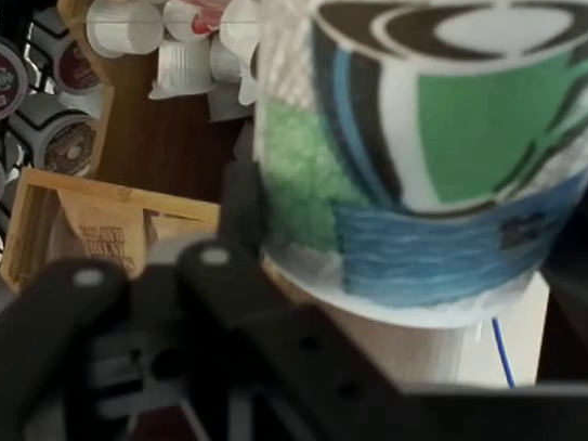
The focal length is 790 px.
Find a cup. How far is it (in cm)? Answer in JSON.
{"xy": [123, 24], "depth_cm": 40.9}
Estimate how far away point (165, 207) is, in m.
0.34
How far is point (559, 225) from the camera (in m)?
0.14
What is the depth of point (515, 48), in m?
0.10
